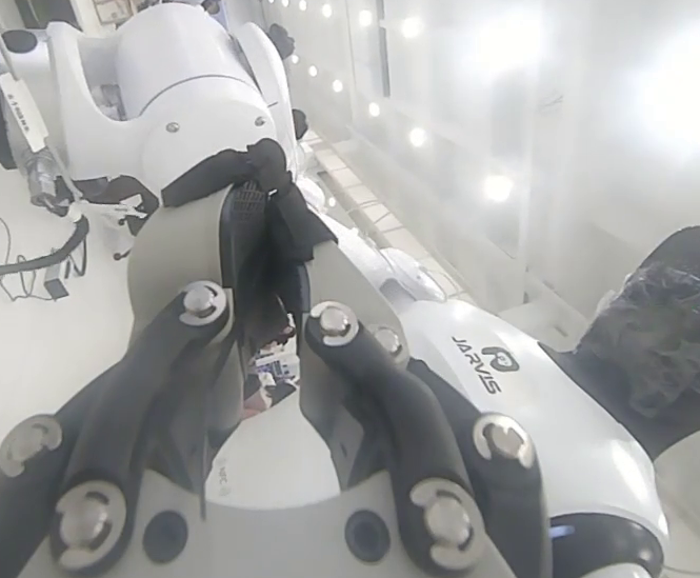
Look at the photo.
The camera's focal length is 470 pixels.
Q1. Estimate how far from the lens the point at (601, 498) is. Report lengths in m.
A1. 0.47 meters

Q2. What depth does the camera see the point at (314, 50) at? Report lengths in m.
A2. 6.99 meters

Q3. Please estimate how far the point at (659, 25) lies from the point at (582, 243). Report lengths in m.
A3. 2.06 meters

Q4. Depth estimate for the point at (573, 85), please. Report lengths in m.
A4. 4.47 meters

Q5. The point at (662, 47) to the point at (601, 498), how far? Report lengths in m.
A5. 4.52 meters

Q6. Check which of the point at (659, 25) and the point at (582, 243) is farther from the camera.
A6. the point at (582, 243)

